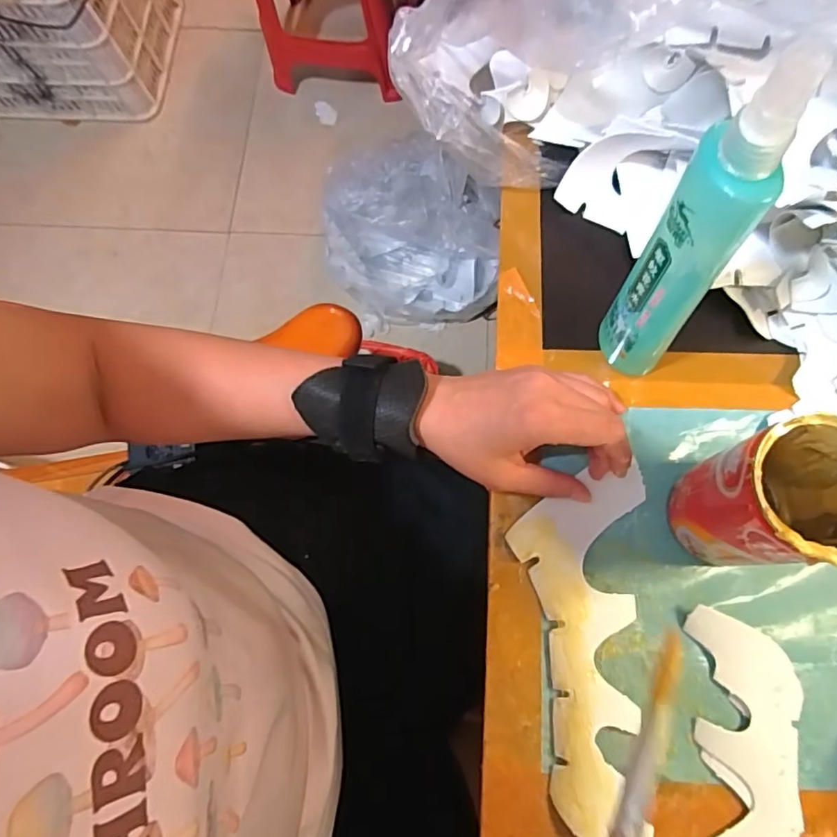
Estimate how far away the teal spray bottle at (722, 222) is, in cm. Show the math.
Edge pixels: (807, 42), (627, 375)
True size: about 19.2 cm
Apparent size = sqrt((807 - 627)^2 + (375 - 42)^2) = 379 px
Focal length: about 550 px
Distance = focal length * true size / apparent size = 550 * 19.2 / 379 = 27.9 cm
